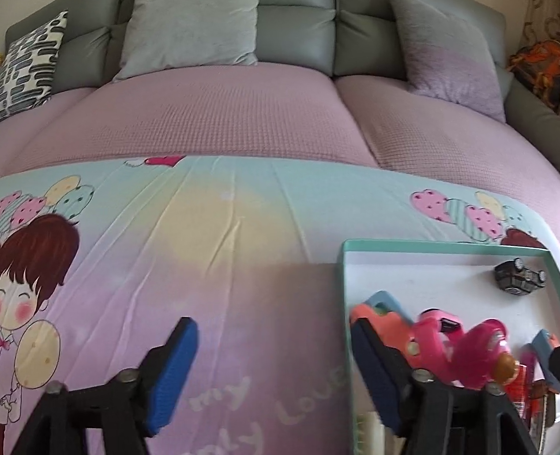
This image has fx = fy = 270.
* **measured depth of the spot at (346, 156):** 38.1 cm
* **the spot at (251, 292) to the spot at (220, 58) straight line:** 64.5 cm
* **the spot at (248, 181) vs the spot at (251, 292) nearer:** the spot at (251, 292)
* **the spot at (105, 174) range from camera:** 29.1 cm
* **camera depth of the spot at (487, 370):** 9.5 cm
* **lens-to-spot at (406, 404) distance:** 6.3 cm
